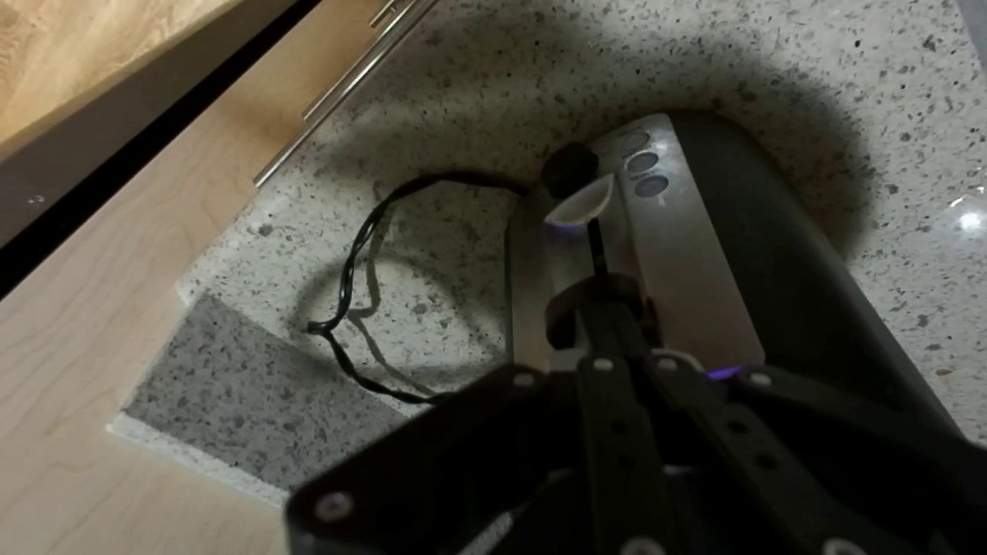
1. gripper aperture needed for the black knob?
About 28 millimeters.
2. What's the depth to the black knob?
About 266 millimeters.
